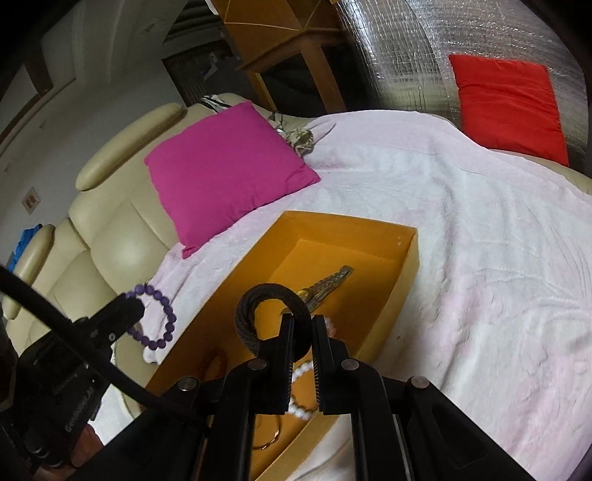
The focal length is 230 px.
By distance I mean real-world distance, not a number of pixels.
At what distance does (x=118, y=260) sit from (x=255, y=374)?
0.70 metres

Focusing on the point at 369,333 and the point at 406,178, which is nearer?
the point at 369,333

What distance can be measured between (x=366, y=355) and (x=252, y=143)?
54.5cm

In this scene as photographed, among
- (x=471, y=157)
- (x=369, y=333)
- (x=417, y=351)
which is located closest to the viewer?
(x=369, y=333)

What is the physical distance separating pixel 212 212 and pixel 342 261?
1.142 ft

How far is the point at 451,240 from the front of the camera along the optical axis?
0.830ft

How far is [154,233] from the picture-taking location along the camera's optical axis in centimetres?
55.8

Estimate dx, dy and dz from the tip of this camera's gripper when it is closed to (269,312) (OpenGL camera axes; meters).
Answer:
(-0.042, -0.033, -0.171)

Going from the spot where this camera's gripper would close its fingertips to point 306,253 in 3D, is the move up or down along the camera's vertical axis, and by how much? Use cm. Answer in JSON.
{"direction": "up", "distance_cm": 4.8}

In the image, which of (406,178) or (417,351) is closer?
(417,351)

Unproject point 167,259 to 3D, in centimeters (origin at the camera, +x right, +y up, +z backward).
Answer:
(-36.2, 0.5, -55.2)

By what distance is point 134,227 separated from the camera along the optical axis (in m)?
0.54

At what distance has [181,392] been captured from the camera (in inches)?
2.44

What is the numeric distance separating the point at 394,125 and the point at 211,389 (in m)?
0.64

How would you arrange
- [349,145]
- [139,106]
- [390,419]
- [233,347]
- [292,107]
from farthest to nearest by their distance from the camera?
[139,106]
[292,107]
[349,145]
[233,347]
[390,419]

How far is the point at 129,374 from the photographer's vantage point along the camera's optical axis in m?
0.35

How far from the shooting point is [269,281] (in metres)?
0.34

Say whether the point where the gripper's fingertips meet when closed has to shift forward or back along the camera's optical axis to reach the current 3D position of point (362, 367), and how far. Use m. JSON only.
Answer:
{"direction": "back", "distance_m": 0.053}

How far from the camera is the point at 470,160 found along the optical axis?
0.35 m

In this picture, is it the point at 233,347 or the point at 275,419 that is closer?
the point at 275,419

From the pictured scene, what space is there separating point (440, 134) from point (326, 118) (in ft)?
1.24

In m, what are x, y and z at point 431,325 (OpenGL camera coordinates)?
(0.136, -0.067, -0.199)

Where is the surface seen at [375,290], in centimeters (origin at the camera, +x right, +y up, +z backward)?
(8.8, -3.4, -25.3)

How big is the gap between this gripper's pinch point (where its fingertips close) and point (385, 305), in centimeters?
8.4

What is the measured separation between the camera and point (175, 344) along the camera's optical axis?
249 mm

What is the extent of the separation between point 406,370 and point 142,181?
0.82m

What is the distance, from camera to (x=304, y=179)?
529 millimetres
